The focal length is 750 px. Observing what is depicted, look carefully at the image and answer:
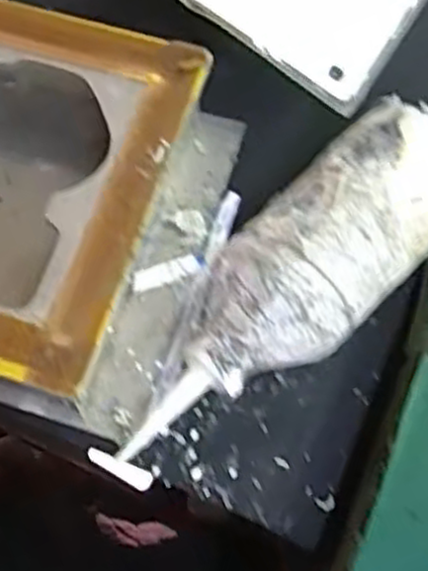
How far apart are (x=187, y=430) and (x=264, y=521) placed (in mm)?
58

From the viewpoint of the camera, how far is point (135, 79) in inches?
15.69

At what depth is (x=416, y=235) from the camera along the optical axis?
37.5 cm

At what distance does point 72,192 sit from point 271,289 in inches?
4.31

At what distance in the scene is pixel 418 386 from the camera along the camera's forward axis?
0.377m

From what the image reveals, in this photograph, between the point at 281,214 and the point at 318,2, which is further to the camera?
the point at 318,2

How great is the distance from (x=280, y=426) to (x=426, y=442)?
7.0 centimetres

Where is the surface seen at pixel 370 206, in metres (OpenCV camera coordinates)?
(0.072, -0.037, 0.361)

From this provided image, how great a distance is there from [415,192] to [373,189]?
0.071 feet

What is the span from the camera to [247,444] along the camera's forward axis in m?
0.384

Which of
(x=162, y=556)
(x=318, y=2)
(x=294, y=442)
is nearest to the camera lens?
(x=294, y=442)

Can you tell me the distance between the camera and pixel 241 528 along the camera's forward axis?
56.5cm

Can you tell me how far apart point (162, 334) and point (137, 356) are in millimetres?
18

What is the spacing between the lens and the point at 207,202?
1.428 ft

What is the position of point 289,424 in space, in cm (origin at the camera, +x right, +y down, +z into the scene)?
(3.8, 7.1, 39.2)

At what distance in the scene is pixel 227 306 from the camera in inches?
14.06

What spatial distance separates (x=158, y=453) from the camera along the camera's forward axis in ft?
1.254

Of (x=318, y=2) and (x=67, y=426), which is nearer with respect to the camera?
(x=67, y=426)

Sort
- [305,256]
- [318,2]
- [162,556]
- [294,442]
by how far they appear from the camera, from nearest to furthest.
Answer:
[305,256], [294,442], [318,2], [162,556]

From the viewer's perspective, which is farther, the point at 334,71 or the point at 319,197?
the point at 334,71

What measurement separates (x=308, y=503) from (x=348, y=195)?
0.506 feet

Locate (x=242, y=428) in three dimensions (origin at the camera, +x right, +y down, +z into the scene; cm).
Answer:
(1.4, 7.3, 38.6)

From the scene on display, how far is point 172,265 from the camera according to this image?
1.370 feet
